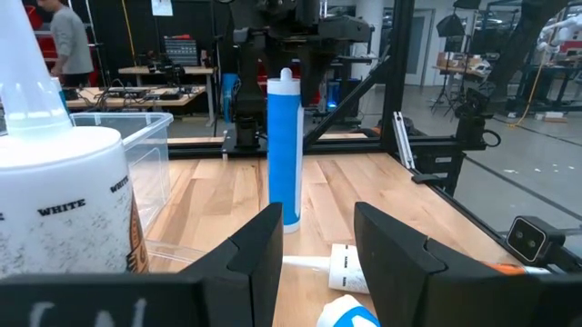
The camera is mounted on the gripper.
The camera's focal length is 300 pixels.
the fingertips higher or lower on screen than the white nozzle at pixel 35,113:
lower
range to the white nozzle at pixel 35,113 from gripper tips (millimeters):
109
